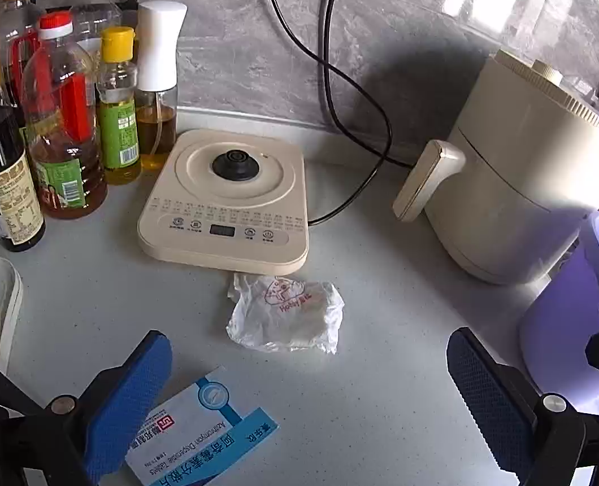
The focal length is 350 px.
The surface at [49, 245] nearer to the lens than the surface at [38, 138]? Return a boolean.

false

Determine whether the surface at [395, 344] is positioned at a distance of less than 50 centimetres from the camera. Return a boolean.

true

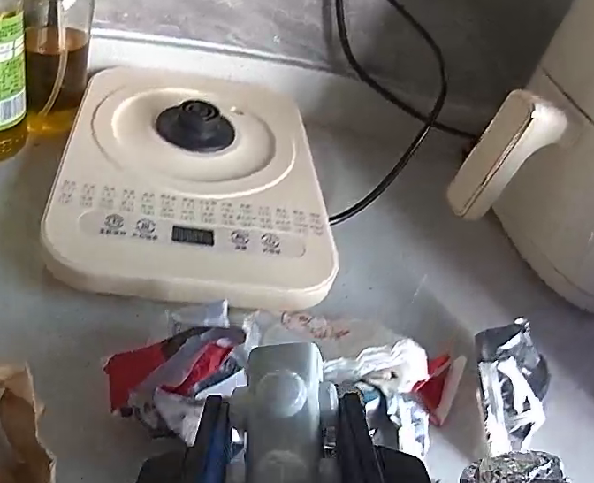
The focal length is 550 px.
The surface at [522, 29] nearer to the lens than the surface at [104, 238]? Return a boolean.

false

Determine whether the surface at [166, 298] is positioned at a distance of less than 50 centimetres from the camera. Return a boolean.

true

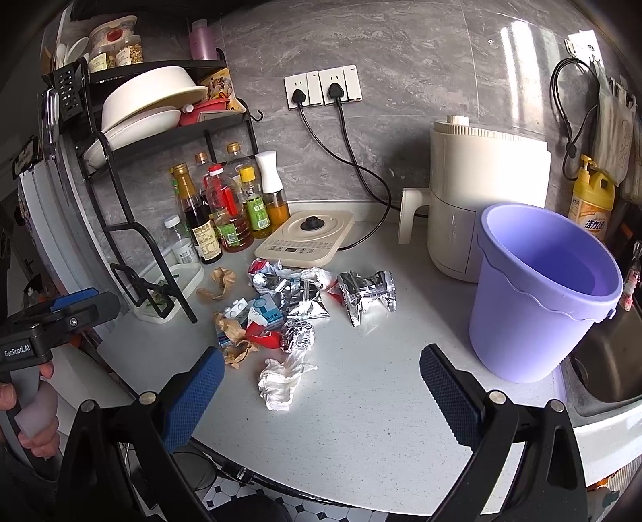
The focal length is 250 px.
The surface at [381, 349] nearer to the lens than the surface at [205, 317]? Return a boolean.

true

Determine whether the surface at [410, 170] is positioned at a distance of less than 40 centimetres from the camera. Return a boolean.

false

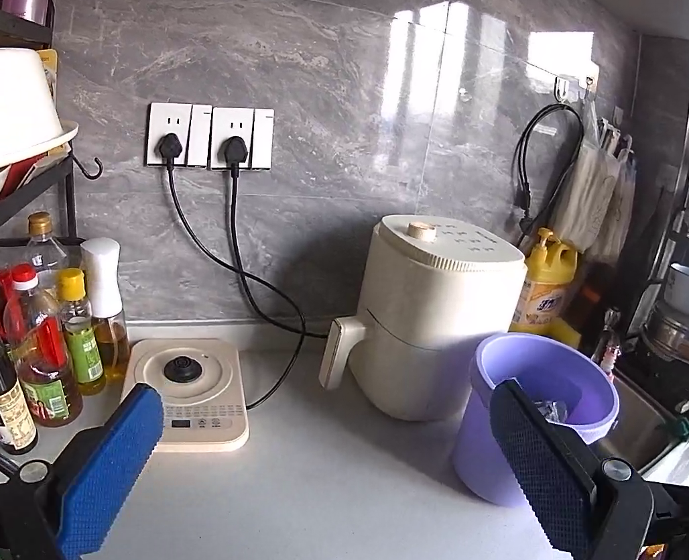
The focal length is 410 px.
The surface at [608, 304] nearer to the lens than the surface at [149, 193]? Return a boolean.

false

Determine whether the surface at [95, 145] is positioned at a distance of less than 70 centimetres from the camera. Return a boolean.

true

